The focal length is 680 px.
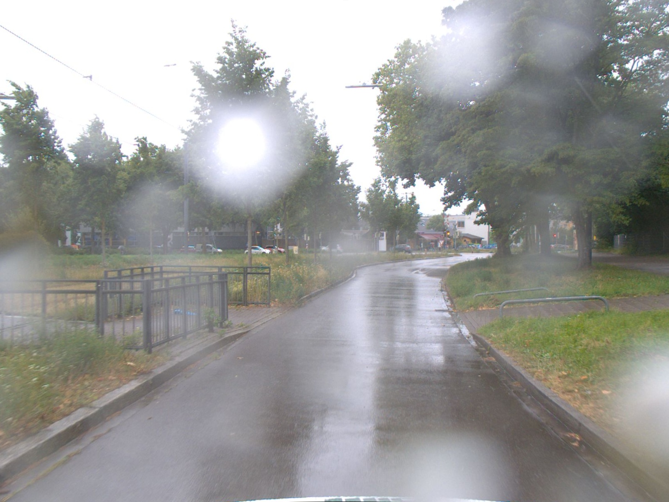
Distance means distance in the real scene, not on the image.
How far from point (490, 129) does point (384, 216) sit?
32.2 m

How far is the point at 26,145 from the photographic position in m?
26.3

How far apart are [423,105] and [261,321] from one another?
27.9 meters

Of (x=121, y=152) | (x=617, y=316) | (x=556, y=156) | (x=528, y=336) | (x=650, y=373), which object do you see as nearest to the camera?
(x=650, y=373)

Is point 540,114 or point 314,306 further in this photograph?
point 540,114

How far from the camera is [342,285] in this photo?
25285 millimetres

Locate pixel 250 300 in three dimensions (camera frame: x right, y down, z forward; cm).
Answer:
(-206, 116, 1661)

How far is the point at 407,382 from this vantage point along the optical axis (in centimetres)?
787

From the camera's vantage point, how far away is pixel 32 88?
2711 cm

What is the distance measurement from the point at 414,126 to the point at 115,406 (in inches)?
1450

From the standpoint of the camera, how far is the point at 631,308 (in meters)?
13.7

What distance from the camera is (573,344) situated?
30.0ft

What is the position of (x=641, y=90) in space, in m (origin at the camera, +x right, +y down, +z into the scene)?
(11.22, -5.58, 24.50)

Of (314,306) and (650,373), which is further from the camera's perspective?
(314,306)

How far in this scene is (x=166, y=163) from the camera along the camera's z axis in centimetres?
7596

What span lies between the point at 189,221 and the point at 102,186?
46962mm

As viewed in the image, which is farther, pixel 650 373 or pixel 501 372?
pixel 501 372

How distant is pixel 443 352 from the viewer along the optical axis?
32.6ft

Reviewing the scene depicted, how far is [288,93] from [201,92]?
262cm

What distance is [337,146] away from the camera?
3363cm

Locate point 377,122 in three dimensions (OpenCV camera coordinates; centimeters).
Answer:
(296, -837, 4604)

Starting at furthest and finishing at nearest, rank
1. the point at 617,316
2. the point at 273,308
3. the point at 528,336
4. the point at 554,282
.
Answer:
the point at 554,282, the point at 273,308, the point at 617,316, the point at 528,336

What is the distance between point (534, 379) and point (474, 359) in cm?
205
